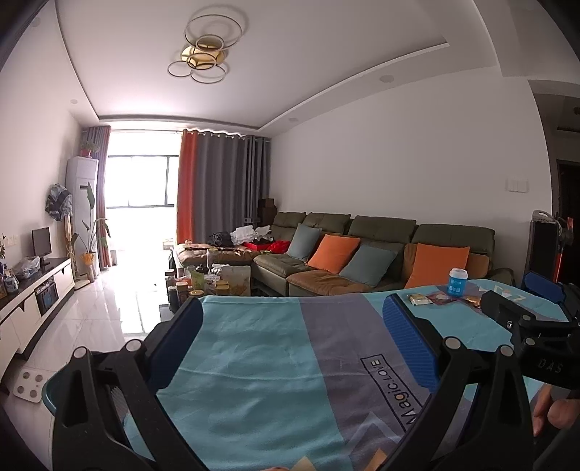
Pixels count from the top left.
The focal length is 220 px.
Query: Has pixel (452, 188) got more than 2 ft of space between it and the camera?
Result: Yes
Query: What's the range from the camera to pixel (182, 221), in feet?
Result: Around 11.0 ft
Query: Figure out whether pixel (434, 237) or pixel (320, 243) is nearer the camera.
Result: Pixel (434, 237)
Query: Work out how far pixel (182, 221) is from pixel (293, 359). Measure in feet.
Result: Around 11.7 ft
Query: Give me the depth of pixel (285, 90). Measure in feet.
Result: Around 7.7 ft
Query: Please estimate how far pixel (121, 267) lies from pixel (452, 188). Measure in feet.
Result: Around 14.7 ft
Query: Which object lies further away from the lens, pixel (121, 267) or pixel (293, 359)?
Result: Pixel (121, 267)
